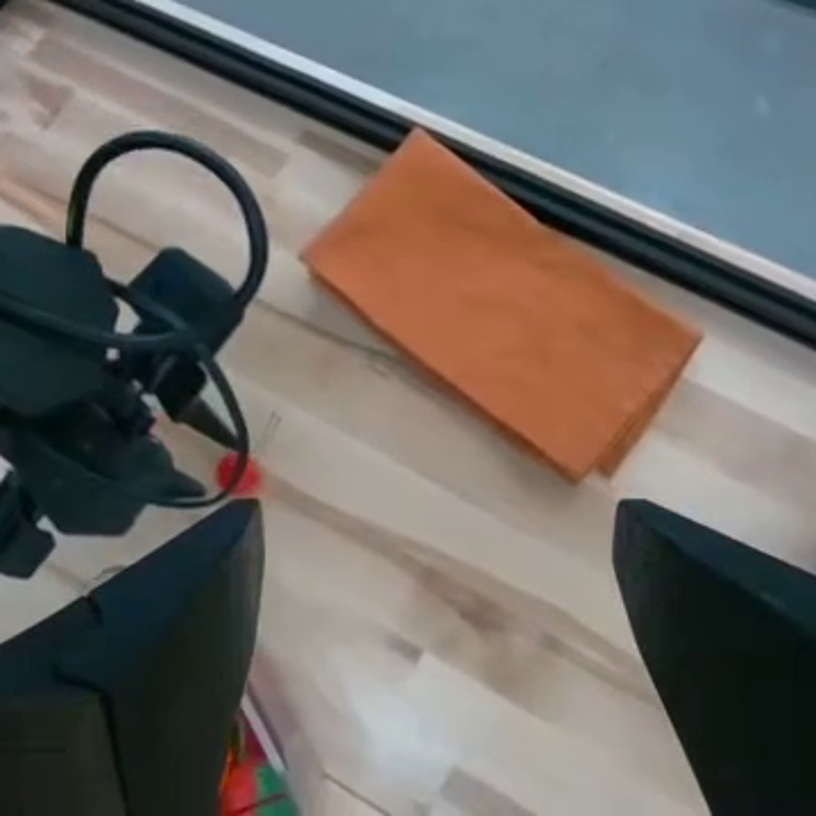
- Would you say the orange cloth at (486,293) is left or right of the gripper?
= right
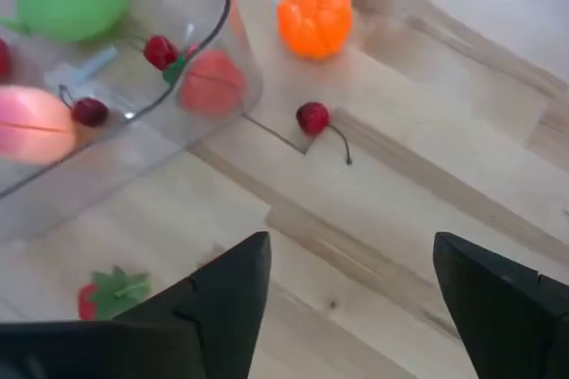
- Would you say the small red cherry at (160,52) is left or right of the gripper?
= left
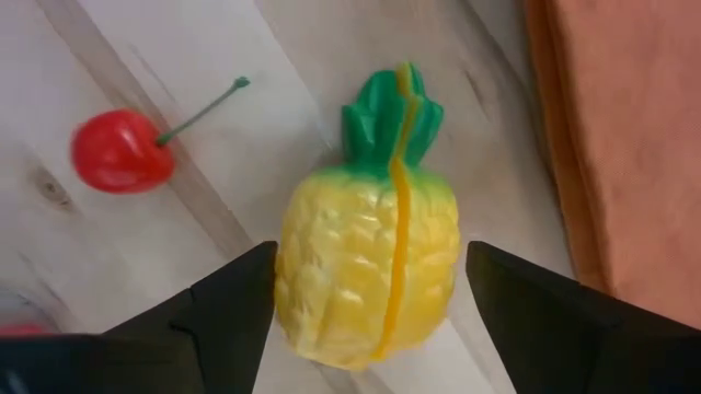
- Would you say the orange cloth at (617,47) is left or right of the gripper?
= right
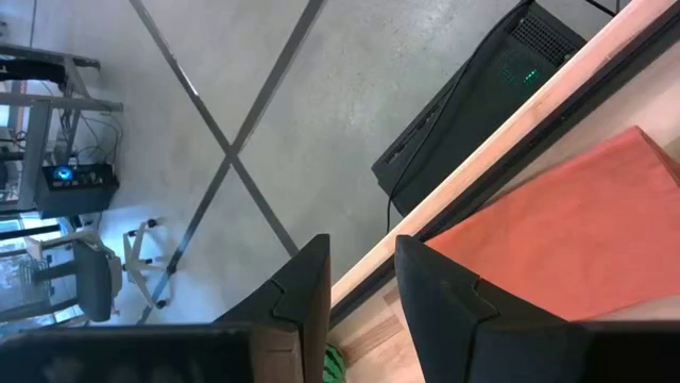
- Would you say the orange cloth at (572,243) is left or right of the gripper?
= right
